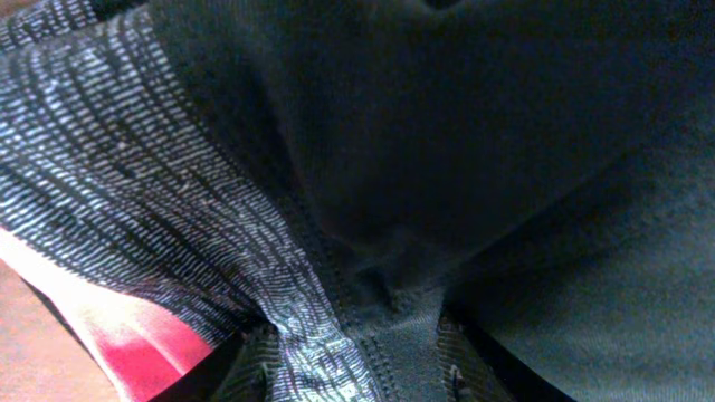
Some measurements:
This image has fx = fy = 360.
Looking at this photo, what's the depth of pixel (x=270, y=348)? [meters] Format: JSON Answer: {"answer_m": 0.091}
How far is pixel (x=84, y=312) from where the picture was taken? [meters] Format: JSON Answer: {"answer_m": 0.099}
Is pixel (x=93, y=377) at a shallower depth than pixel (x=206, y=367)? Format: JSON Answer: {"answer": false}
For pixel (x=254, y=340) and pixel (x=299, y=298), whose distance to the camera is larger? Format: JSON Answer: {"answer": "pixel (x=299, y=298)"}
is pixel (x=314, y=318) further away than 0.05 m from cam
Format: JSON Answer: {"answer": true}
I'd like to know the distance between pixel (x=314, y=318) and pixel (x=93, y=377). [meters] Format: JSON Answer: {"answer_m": 0.083}
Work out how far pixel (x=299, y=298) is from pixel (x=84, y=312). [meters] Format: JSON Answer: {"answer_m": 0.060}
